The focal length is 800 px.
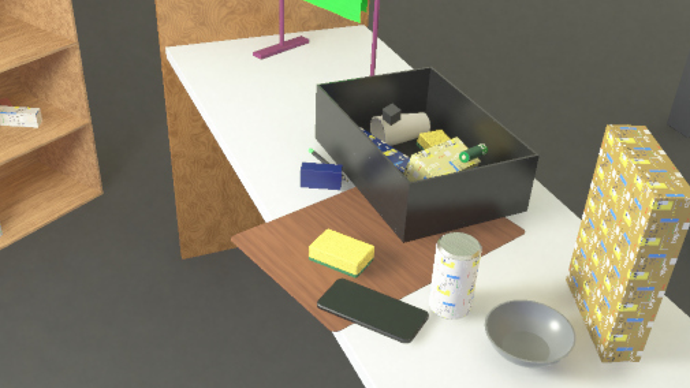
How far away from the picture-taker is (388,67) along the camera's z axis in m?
1.941

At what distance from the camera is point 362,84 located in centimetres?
161.1

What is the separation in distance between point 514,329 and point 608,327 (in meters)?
0.140

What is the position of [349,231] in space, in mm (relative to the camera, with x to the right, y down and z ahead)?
(7, 65, 1374)

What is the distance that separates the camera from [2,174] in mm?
2609

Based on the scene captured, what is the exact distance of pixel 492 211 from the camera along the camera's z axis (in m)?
1.408

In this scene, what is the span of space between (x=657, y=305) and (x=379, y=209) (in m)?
0.520

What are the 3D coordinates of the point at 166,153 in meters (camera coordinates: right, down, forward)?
(-0.615, -0.138, 2.807)

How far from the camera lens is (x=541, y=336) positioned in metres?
1.167

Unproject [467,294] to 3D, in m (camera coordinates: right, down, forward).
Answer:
(0.183, 0.149, 1.174)

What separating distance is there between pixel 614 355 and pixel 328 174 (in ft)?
1.978

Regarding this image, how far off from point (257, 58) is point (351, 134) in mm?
577

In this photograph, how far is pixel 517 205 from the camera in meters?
1.429

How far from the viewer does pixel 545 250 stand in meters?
1.354

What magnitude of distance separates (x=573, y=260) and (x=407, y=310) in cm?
28.5

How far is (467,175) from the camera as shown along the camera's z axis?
1334mm

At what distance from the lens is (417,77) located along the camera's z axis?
166.0cm

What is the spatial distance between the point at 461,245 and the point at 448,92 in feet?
1.772
